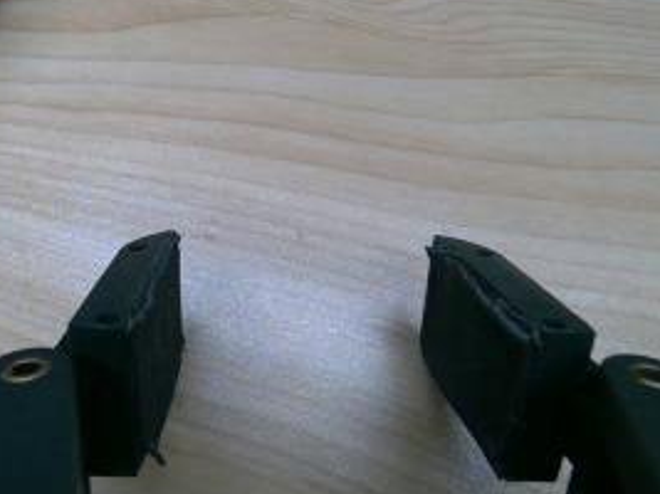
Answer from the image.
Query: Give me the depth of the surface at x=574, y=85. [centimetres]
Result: 15.5 centimetres.
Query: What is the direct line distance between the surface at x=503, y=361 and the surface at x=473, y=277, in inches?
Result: 0.6 inches.
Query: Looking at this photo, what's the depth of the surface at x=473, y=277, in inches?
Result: 3.3 inches.
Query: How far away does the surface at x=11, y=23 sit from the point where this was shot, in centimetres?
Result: 14.6 centimetres.
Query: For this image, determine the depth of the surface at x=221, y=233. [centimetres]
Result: 11.7 centimetres.
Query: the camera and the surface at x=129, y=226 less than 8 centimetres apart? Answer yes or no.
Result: No.
